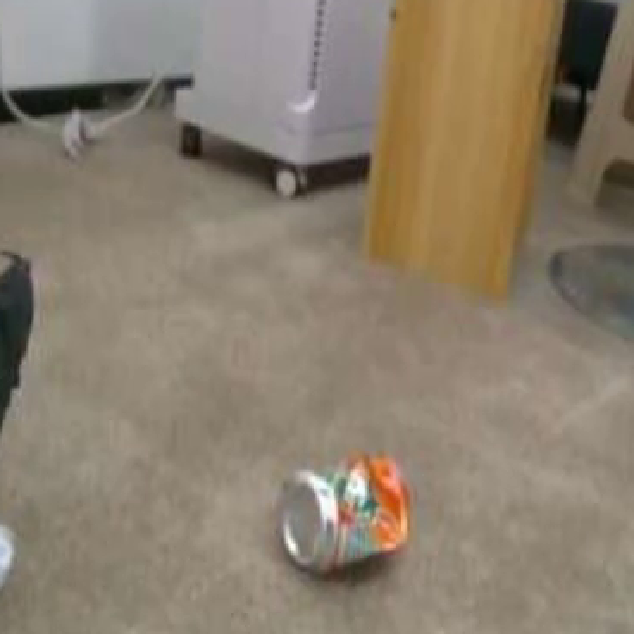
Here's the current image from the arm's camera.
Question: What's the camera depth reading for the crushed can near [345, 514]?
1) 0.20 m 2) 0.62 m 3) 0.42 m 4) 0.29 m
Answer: 2

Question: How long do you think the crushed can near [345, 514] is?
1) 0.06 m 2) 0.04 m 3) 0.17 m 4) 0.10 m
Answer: 4

